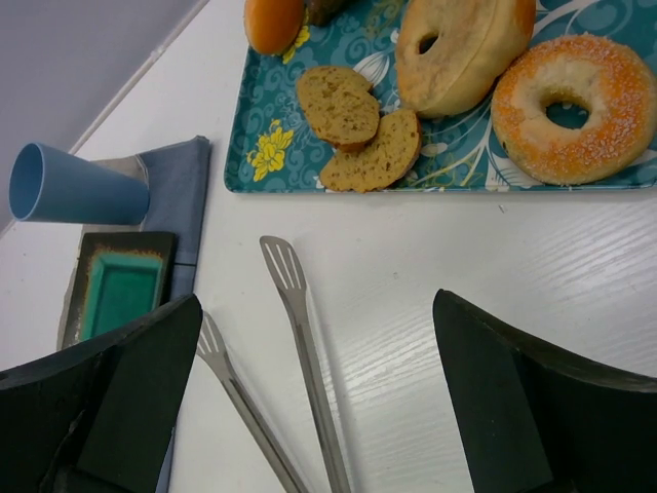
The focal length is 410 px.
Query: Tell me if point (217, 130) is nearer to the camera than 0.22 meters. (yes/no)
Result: No
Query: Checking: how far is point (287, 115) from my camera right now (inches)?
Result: 15.9 inches
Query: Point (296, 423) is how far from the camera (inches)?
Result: 13.4 inches
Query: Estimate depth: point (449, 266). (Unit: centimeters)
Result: 29.2 centimeters
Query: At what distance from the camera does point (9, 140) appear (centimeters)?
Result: 64.7 centimeters
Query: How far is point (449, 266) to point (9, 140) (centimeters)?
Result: 72.5 centimeters
